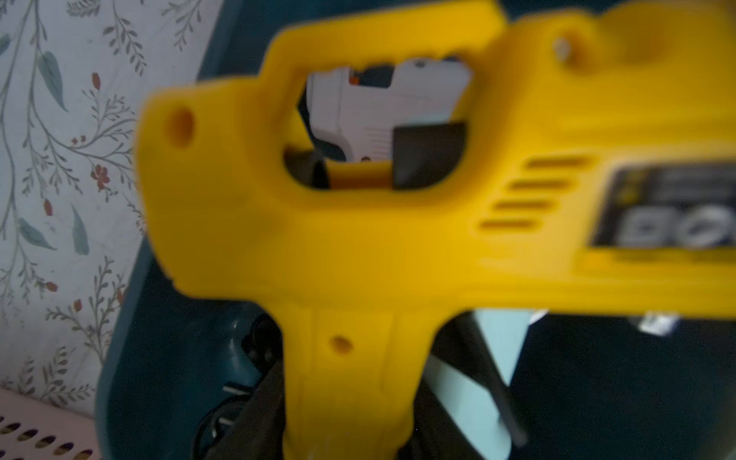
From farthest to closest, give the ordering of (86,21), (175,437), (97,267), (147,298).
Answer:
(97,267), (86,21), (175,437), (147,298)

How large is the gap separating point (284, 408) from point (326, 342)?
0.028m

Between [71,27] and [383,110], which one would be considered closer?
[383,110]

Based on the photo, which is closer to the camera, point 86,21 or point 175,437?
point 175,437

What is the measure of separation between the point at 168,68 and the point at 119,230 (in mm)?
96

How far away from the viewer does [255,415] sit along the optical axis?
66mm

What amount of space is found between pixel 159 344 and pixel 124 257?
3.36 inches

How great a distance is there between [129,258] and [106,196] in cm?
3.8

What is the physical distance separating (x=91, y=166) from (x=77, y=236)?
0.045m

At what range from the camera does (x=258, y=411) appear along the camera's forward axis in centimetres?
6.7

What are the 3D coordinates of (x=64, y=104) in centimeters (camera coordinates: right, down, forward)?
(-17.1, -7.0, 15.4)

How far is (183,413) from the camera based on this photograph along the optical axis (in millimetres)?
122

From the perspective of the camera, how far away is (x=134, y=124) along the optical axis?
148 mm

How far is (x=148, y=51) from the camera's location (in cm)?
14.0

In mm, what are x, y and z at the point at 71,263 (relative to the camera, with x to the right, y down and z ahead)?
(-183, 22, 169)

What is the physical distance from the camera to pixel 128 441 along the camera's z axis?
0.328 feet

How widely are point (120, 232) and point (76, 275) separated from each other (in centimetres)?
4.8

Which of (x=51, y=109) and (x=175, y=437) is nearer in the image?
(x=175, y=437)

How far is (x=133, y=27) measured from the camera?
5.49 inches

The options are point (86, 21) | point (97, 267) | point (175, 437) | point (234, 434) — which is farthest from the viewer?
point (97, 267)

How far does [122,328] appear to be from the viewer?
9.3 cm

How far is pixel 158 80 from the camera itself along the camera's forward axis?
0.464 feet

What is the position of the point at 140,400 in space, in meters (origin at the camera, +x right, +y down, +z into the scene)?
(-0.086, 0.066, 0.106)
